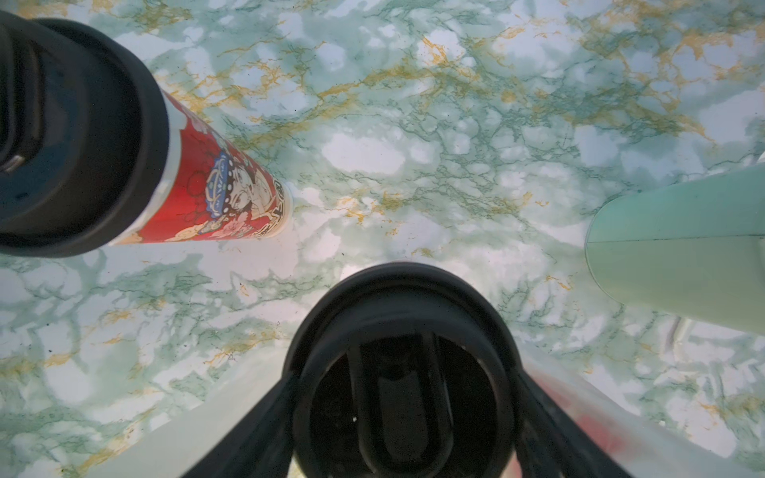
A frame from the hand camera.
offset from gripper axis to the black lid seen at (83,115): Left 4.4 inches, then up 3.2 inches.
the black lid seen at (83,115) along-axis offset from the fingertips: 1.5 inches.
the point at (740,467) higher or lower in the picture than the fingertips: Lower.
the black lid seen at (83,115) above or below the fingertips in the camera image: Above.
